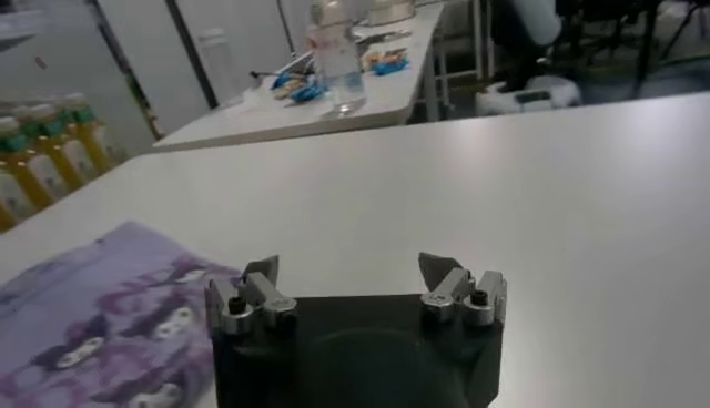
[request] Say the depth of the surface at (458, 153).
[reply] 0.462 m.
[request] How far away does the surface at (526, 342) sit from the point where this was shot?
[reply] 0.228 m.
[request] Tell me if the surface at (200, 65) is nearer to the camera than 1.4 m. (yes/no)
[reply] No.
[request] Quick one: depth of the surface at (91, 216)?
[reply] 0.549 m.
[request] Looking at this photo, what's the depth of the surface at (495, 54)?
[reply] 3.435 m.
